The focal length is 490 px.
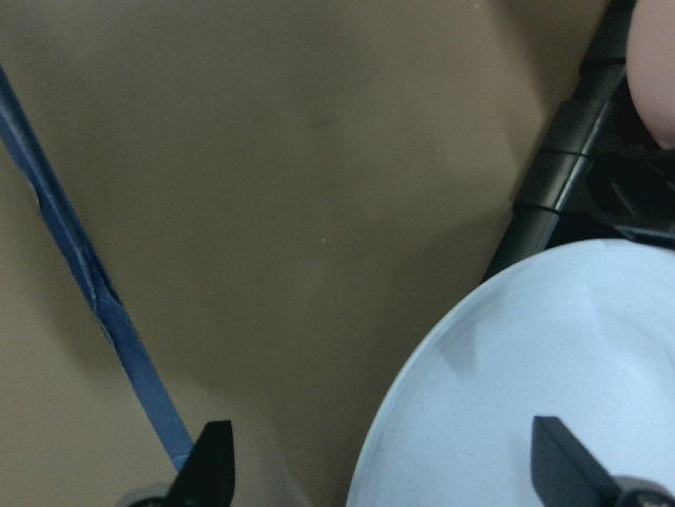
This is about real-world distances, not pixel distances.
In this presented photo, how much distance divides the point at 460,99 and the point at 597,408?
13.6 cm

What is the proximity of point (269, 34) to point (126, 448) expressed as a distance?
0.16m

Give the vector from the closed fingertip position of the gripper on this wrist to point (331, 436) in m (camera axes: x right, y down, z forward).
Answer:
(-0.016, 0.015, 0.035)

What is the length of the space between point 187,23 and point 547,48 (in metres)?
0.14

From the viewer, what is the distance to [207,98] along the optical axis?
0.17m

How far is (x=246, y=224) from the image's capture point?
17.9 centimetres

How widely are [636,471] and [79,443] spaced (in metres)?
0.22

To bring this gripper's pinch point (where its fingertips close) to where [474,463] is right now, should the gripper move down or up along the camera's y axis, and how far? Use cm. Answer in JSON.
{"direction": "down", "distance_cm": 2.2}

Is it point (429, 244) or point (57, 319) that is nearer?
point (57, 319)

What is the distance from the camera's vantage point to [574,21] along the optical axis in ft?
0.65

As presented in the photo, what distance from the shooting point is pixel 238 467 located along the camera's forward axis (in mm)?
188

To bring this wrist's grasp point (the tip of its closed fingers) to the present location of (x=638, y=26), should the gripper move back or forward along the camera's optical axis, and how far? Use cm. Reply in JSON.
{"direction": "back", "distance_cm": 1.8}

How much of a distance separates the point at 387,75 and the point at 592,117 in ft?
0.25

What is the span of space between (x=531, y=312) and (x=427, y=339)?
0.06 m

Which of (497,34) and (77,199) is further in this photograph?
(497,34)

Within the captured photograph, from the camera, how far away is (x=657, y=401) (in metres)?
0.20

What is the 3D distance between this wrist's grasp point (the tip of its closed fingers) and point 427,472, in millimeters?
36

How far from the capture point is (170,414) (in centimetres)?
18.0

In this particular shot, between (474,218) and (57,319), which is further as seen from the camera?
(474,218)

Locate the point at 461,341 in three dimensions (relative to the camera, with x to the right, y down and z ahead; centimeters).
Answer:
(4.3, 3.1, 17.5)

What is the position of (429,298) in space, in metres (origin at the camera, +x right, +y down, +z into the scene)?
(0.036, 0.017, 0.199)

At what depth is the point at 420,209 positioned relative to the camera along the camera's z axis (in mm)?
193

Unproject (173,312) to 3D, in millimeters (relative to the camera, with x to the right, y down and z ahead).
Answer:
(-60, 20, 177)

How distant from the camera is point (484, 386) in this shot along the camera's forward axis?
0.18 metres

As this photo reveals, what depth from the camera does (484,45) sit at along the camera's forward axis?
191 millimetres
